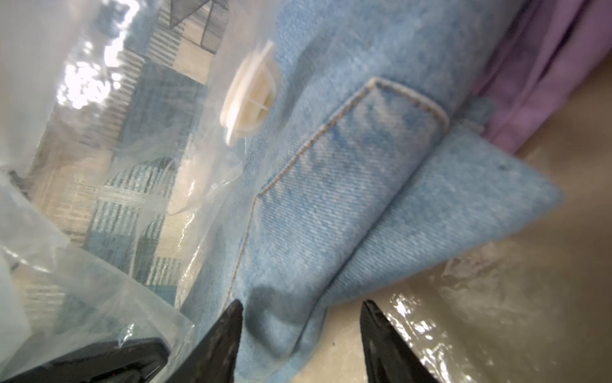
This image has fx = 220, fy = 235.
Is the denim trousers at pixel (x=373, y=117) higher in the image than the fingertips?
Yes
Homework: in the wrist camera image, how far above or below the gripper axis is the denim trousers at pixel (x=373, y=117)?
3.1in up
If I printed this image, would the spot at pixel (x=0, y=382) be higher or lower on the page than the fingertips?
Lower
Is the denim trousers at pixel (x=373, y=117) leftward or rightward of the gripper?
Right
